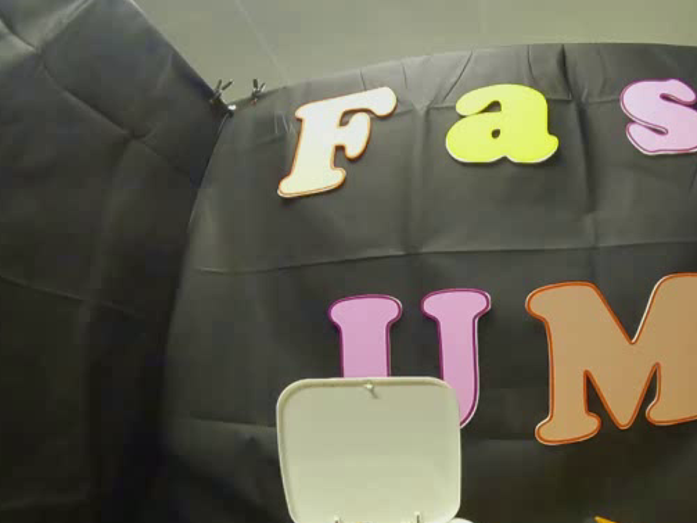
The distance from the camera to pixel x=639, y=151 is 26.5 in.
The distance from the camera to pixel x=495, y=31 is 70.3 in.
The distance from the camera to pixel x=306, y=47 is 81.6 in.
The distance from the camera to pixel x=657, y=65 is 27.8 in.
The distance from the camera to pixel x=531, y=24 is 66.4 in.
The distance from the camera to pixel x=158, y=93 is 33.5 in.
